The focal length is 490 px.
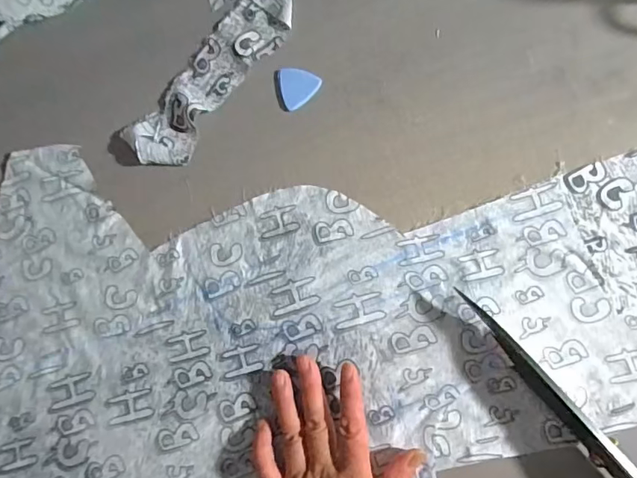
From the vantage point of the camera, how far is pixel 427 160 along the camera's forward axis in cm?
40.1

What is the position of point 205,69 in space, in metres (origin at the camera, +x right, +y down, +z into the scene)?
(-0.102, -0.154, 0.451)

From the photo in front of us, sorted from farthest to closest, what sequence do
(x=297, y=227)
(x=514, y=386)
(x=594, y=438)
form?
(x=297, y=227), (x=514, y=386), (x=594, y=438)

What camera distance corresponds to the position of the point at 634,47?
0.384m

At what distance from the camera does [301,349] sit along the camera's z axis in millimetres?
403

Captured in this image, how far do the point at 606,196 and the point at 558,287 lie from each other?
83mm

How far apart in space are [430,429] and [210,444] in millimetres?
179

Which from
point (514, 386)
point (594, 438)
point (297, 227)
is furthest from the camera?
point (297, 227)

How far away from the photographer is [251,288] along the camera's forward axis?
41.7 cm

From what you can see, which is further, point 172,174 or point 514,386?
point 172,174

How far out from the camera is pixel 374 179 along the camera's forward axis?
0.409m

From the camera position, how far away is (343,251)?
406mm

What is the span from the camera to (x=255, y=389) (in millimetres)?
407

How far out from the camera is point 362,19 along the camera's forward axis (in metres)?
0.429

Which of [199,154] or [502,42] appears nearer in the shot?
[502,42]

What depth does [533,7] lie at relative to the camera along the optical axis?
39.7cm

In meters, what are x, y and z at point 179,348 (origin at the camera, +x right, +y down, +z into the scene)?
(-0.117, 0.093, 0.422)

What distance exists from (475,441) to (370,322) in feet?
0.400

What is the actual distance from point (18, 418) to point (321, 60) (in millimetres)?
409

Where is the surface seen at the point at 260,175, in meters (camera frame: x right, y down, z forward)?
(-0.049, -0.055, 0.427)

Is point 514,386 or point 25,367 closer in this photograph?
point 514,386

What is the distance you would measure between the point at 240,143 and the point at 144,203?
0.101m

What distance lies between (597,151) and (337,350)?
0.868ft
